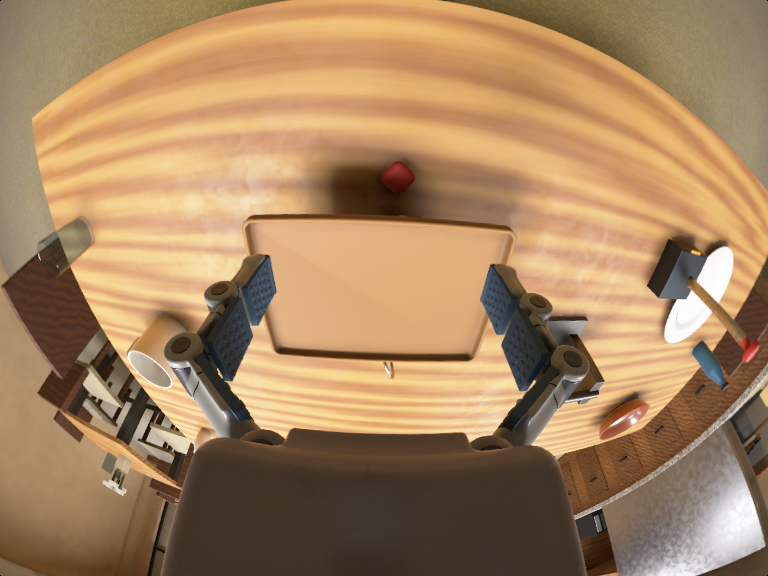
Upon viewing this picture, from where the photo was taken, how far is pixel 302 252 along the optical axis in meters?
0.251

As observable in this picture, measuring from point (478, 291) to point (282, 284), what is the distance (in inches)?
7.61

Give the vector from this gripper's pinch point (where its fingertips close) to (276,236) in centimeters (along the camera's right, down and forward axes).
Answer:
(-9.3, -4.0, 10.1)

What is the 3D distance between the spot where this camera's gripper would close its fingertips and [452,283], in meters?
0.147

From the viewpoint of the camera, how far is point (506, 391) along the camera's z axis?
530 millimetres

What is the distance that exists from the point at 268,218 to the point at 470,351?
0.855ft

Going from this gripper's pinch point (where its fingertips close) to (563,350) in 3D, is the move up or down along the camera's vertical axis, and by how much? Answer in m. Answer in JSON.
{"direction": "down", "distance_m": 0.027}

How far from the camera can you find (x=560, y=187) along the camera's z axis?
0.956 feet

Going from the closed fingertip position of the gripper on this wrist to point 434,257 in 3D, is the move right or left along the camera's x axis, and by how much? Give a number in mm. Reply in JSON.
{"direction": "right", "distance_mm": 47}

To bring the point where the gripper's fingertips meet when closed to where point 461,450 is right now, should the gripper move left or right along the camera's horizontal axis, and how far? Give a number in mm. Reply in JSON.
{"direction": "right", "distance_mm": 18}

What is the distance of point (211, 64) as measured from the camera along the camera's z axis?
20.6 centimetres

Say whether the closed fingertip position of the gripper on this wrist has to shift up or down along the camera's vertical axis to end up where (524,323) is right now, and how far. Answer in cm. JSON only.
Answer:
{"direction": "down", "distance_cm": 1.9}

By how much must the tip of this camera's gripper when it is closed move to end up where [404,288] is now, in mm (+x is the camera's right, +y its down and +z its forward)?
(22, 6, 134)

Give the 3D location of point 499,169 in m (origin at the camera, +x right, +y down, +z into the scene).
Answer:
(0.128, -0.131, 0.285)

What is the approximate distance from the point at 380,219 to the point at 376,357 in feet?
0.545

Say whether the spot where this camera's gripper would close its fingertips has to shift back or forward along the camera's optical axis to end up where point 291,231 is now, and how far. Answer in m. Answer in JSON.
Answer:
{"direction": "forward", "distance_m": 0.099}

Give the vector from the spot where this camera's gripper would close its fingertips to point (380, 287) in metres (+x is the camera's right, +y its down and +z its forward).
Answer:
(-0.001, 0.005, 0.134)

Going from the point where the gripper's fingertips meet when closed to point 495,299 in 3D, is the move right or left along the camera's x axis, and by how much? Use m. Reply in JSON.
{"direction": "right", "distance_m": 0.054}

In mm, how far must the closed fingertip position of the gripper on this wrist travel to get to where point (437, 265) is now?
131

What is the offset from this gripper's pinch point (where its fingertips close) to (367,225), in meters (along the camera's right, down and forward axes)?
(-0.012, -0.046, 0.097)
